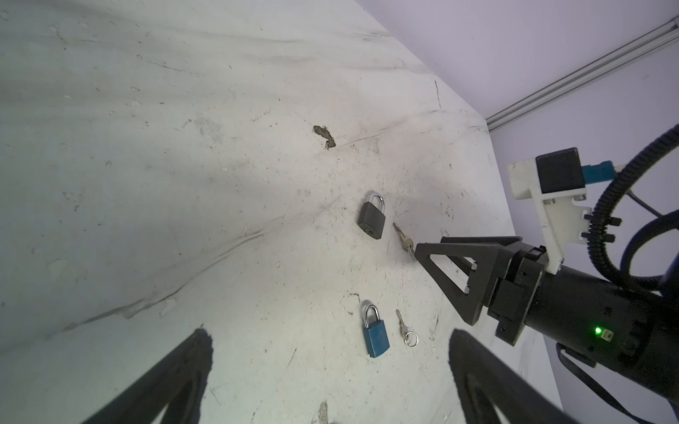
1. Q: how far are the fingertips from the silver key near [406, 242]?
Options: 40.9 centimeters | 70.3 centimeters | 23.8 centimeters | 120.8 centimeters
23.8 centimeters
2. In the approach direction, what's the distance between the fingertips and the padlock near [373, 331]?
Options: 9.4 centimeters | 17.2 centimeters
9.4 centimeters
3. Should the TCP slide left or right to align with the padlock near [373, 331]?
Options: right | left
right
